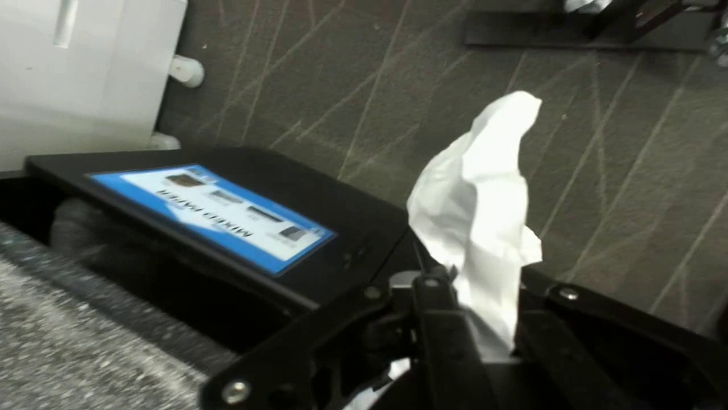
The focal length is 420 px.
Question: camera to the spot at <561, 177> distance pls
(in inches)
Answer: 39.6

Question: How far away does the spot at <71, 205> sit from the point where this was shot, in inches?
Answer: 21.1

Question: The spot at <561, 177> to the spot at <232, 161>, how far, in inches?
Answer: 30.0

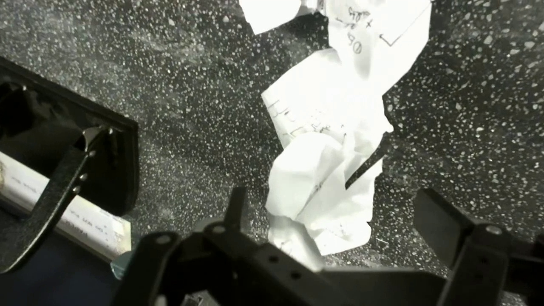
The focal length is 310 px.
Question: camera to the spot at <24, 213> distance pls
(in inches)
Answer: 20.4

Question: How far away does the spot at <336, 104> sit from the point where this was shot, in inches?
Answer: 6.7

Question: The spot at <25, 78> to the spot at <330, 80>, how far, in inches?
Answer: 12.7

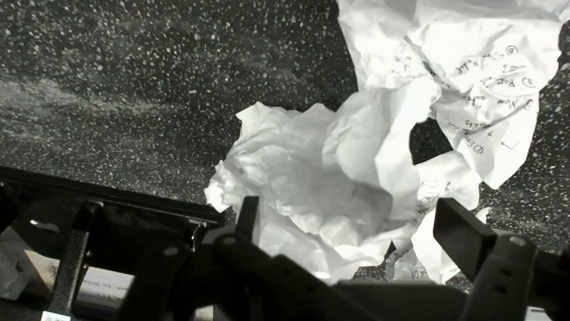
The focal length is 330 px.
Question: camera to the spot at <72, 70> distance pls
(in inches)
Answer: 10.2

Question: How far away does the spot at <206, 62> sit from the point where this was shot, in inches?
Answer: 9.3

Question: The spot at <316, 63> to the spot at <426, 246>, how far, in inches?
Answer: 5.8

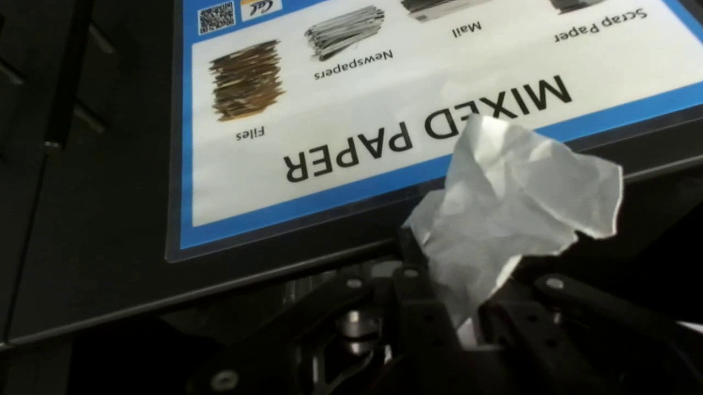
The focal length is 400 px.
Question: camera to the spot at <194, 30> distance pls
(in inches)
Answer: 11.2

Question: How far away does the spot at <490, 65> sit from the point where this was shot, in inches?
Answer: 8.4

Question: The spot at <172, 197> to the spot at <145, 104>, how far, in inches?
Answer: 3.1

